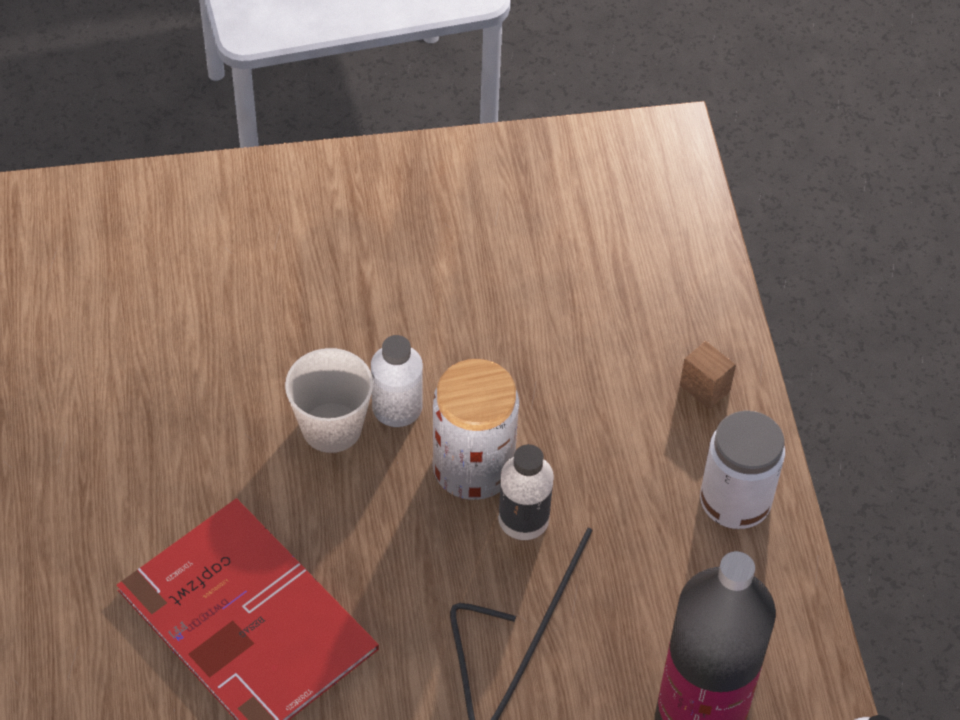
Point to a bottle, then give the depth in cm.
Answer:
[397,382], 222.0 cm

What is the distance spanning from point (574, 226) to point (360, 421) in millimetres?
386

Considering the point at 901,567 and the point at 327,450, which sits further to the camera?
the point at 901,567

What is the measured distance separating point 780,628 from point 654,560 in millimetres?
147

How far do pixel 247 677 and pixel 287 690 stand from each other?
4.2cm

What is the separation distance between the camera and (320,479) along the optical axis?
2.25m

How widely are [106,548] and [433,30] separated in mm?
1189

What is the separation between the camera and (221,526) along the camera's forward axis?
219.6cm

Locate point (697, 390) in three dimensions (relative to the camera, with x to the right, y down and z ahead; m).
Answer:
(0.235, 0.033, 2.301)

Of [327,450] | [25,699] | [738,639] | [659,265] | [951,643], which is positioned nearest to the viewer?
[738,639]

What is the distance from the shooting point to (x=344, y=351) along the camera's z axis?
223.8 cm

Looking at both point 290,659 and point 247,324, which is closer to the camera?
point 290,659

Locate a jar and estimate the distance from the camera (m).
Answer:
[742, 469], 2.128 m

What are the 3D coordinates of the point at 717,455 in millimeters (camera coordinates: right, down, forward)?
(240, 96, 2145)

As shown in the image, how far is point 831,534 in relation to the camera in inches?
124.66

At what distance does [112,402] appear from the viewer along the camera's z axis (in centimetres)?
229.5

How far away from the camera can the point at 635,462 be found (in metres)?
2.27

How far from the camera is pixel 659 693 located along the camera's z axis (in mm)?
2055

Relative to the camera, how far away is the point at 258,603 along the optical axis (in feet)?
7.04
